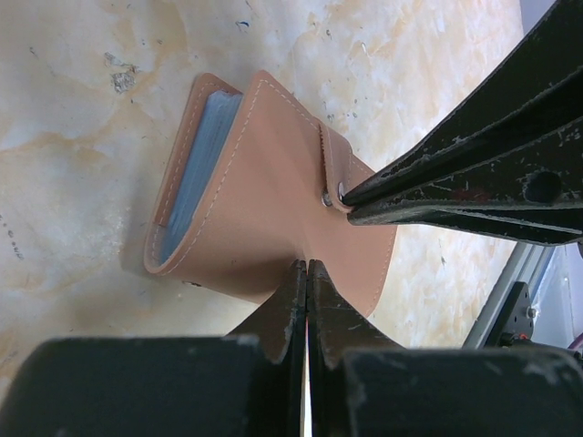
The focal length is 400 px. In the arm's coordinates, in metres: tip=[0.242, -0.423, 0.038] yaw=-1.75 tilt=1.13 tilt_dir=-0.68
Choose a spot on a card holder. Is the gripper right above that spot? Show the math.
Card holder: pixel (264, 216)
Where the gripper would land: (263, 266)
Offset right in the picture ≈ -0.021 m
Offset up in the picture ≈ 0.020 m
Picture right, in the arm's axes = (cos(yaw), sin(yaw)) = (cos(-1.75), sin(-1.75)) = (-0.178, -0.984)
Picture up, in the arm's axes = (-sin(yaw), cos(yaw)) = (0.984, -0.178)
Move = offset right · picture right + offset up · picture up = -0.021 · (-0.178, -0.984) + 0.020 · (0.984, -0.178) = (0.023, 0.017) m
New position = tip + move = (0.242, -0.423) + (0.023, 0.017) = (0.265, -0.406) m
Distance to move = √(0.023² + 0.017²) = 0.029 m
Lined up (within 0.02 m)? 0.029 ≥ 0.02, so no
